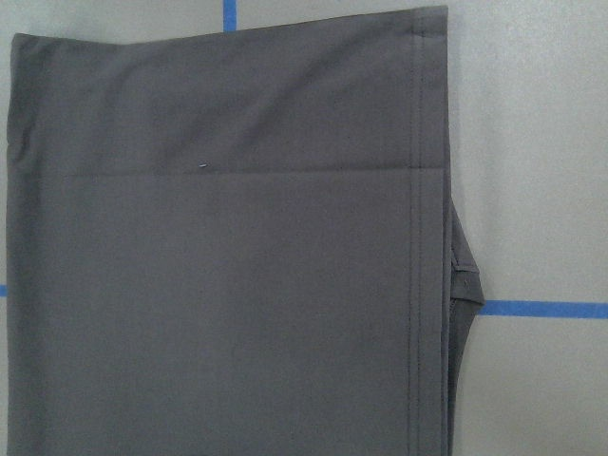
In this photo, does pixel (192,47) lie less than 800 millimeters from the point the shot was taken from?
yes

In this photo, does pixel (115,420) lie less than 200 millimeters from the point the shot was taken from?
no

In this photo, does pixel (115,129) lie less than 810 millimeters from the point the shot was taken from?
yes

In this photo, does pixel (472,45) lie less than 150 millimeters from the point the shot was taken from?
no

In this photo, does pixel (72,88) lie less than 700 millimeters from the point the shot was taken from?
yes

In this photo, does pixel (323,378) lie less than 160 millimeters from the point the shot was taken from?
no

